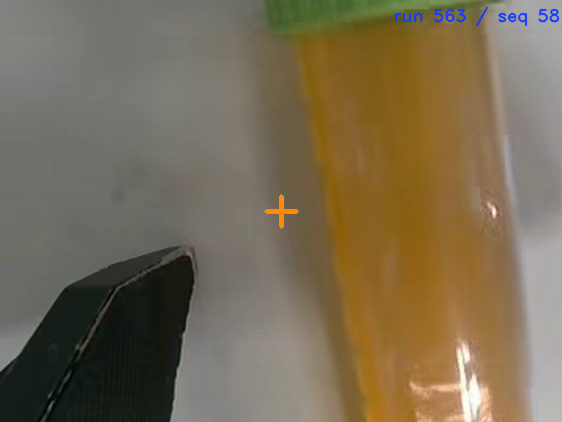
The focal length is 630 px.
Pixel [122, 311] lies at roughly 7.8 centimetres from the camera.
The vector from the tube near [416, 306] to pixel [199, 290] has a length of 4.0 centimetres.
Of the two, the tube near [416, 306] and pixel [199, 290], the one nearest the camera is the tube near [416, 306].
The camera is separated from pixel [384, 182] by 9.0 centimetres.
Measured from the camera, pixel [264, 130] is 10.7 centimetres away.
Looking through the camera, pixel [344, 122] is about 8.9 centimetres away.
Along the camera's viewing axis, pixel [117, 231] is 10.9 centimetres out.
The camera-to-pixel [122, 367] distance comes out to 7.6 centimetres.
